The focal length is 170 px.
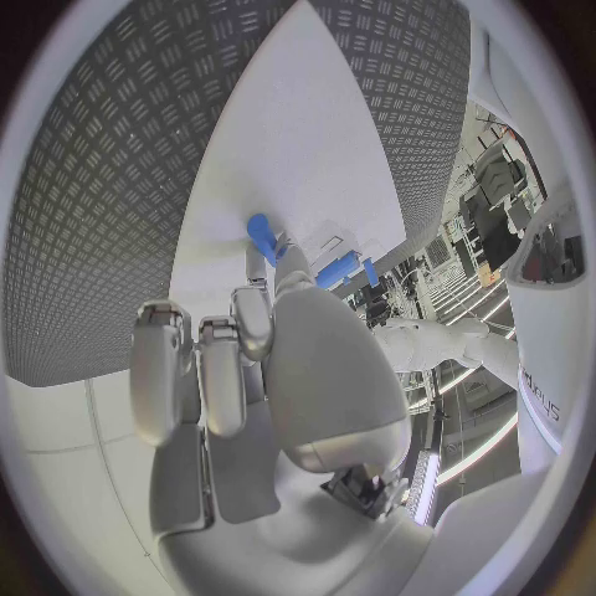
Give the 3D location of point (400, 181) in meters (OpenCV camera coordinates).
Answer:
(0.119, -0.102, 0.145)

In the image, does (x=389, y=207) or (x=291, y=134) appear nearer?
(x=291, y=134)

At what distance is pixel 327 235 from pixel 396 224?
0.155m

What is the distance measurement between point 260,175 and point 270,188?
12 mm

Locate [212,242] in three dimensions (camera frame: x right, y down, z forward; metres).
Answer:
(-0.061, -0.033, 0.116)

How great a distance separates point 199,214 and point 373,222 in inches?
7.73

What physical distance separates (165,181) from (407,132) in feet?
0.562

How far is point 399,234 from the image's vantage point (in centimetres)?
27.7

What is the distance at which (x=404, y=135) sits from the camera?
9.3cm

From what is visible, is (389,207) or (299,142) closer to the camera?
(299,142)

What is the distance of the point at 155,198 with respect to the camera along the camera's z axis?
2.66 inches

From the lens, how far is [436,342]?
360 millimetres

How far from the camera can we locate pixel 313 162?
0.092m

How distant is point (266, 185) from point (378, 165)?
0.309ft

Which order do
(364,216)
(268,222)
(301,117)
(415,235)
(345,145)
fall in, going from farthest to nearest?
(415,235) → (364,216) → (268,222) → (345,145) → (301,117)

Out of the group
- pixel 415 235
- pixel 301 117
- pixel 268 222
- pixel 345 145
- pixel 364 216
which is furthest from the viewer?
pixel 415 235

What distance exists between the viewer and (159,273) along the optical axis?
0.385 ft

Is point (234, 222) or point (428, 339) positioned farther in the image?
point (428, 339)

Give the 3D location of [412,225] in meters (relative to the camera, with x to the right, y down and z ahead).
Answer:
(0.244, -0.117, 0.276)

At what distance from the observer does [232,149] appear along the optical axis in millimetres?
67

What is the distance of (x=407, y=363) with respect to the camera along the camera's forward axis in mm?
368

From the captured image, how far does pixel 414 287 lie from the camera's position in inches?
28.82

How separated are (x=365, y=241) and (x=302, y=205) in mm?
149
